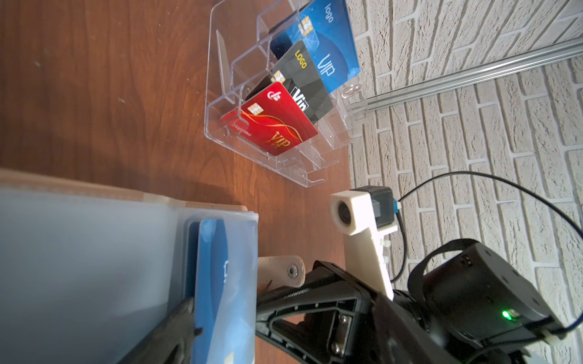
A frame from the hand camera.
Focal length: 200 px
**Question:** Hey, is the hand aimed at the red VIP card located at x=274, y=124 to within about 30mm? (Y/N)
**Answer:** N

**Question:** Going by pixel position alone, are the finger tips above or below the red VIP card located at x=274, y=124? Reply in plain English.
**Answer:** In the photo, the finger tips are below the red VIP card located at x=274, y=124.

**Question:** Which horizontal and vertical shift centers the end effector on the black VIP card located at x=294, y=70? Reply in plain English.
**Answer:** Shift it 6mm right and 92mm up.

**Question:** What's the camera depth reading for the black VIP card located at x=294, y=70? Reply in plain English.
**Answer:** Roughly 150mm from the viewpoint.

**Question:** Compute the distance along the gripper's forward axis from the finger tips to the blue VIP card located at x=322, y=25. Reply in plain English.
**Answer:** Roughly 128mm.

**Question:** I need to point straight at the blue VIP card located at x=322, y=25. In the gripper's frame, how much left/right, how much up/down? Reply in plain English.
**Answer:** Move the gripper 28mm right and 121mm up.

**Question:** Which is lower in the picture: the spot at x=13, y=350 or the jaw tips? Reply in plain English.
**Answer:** In the picture, the spot at x=13, y=350 appears lower than the jaw tips.

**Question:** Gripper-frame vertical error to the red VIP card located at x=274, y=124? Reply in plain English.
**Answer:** You'd move 53mm up.

